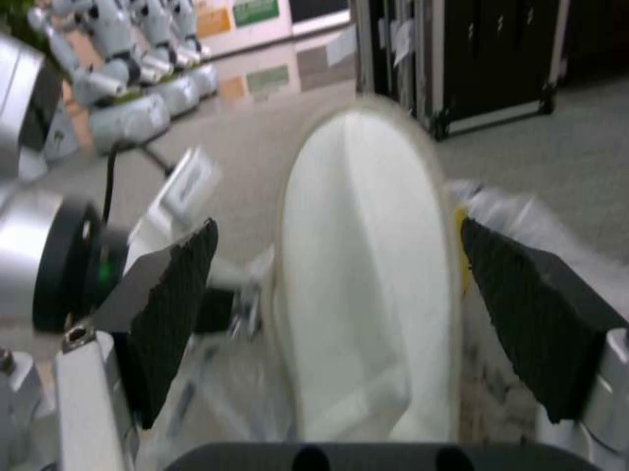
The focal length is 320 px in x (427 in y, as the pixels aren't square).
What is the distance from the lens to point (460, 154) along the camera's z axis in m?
1.16

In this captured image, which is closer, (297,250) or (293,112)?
(297,250)

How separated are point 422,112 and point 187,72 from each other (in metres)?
2.65

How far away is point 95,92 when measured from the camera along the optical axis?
2181 mm

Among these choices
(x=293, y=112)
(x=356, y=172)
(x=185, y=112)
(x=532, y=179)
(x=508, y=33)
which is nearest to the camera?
(x=356, y=172)

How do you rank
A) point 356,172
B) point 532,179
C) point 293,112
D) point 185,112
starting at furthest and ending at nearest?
point 185,112 → point 293,112 → point 532,179 → point 356,172

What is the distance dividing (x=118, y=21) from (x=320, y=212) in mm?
2676

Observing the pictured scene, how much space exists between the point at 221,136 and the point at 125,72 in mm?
874

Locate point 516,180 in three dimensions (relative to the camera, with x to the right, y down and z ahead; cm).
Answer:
(61.0, -11.7, 96.2)

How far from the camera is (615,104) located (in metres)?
1.22

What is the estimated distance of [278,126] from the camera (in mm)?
1953

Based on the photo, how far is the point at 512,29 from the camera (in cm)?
117.3

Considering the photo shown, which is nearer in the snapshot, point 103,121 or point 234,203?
point 234,203

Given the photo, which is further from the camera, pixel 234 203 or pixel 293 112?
pixel 293 112

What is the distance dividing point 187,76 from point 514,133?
2.92 metres

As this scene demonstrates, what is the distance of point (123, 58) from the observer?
2.29m

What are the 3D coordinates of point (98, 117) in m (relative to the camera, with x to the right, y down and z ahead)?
(-1.560, -0.618, 2.262)

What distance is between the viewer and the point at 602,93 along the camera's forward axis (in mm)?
1324

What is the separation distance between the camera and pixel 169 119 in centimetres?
267.8

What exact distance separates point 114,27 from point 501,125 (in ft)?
8.03

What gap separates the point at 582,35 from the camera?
4.232ft

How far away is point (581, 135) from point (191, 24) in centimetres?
350.5

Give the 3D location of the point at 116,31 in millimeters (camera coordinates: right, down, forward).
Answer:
(-1393, -1056, 2206)
